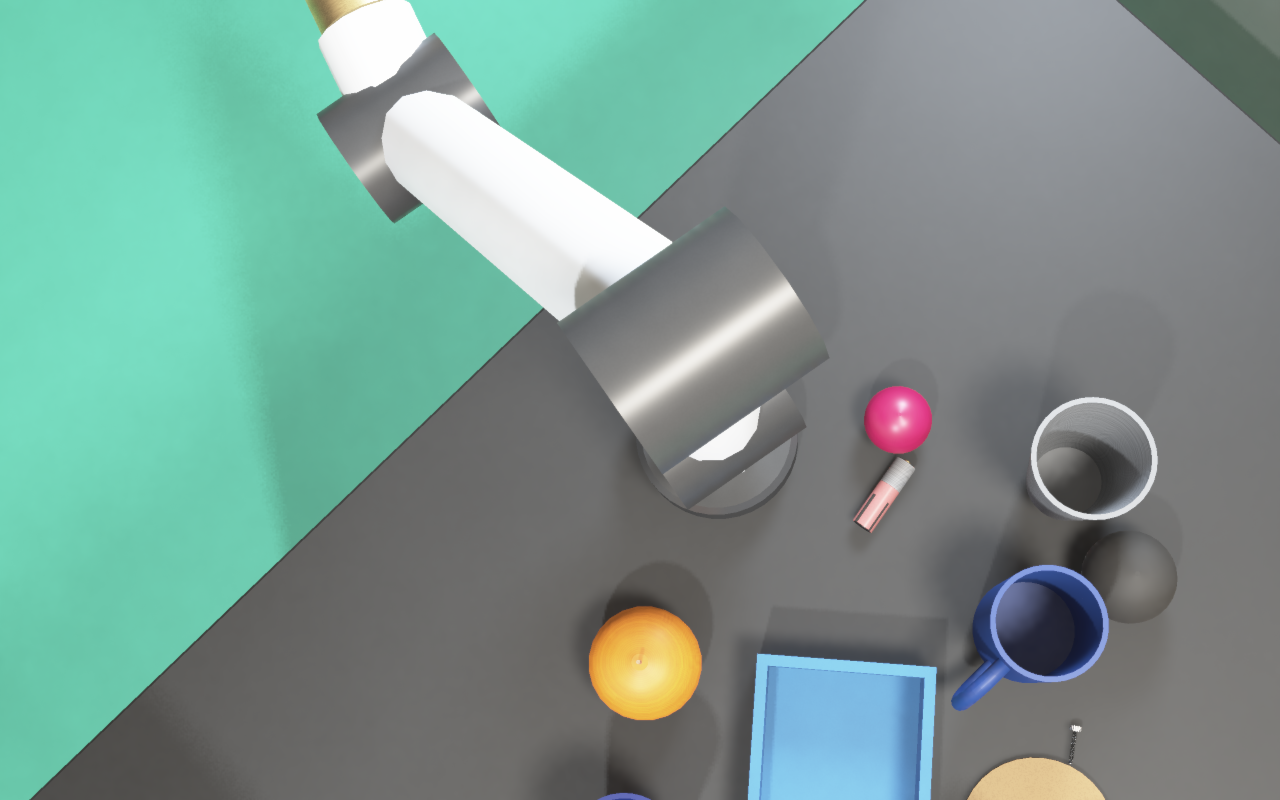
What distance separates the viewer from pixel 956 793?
104.1 centimetres

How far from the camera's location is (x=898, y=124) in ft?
3.669

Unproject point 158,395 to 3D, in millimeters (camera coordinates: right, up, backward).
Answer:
(-591, 6, -2058)

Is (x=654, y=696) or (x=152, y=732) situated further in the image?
(x=152, y=732)

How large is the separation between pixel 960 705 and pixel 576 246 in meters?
0.398

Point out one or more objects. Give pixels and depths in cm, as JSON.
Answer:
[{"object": "battery", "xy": [884, 494], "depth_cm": 106.3}]

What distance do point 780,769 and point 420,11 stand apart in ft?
4.364

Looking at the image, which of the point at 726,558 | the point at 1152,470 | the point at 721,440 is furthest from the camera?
the point at 726,558

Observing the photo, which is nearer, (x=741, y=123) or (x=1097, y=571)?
(x=1097, y=571)

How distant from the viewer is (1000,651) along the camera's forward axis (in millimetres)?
946

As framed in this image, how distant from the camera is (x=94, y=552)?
2032 millimetres

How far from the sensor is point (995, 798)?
103.5cm

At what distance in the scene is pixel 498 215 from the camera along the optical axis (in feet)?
2.676

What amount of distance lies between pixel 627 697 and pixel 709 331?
16.01 inches

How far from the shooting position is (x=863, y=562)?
1071mm

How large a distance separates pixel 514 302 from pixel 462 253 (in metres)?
0.091

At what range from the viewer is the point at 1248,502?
105.3cm

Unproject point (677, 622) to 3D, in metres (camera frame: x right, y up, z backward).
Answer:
(0.023, -0.137, -1.032)
